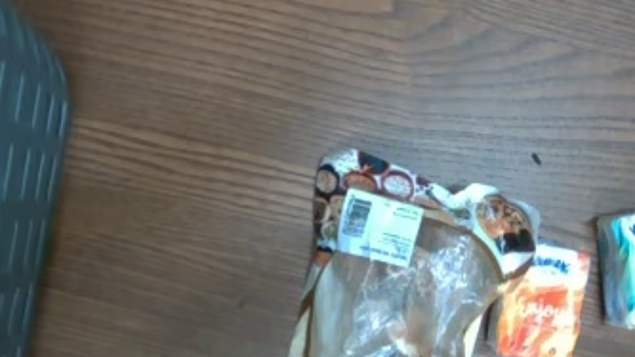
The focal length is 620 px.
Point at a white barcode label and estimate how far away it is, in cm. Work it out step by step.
Location: (380, 220)
Endpoints: (342, 218), (414, 237)
Span in the image = √((414 − 342)² + (237 − 218)²) = 74 px
Physical span ≈ 4.6 cm
Depth = focal length × physical span ÷ span in the image = 620 × 4.6 ÷ 74 = 38.5 cm
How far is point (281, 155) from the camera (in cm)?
40.2
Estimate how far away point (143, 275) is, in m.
0.39
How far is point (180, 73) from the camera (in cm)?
39.7
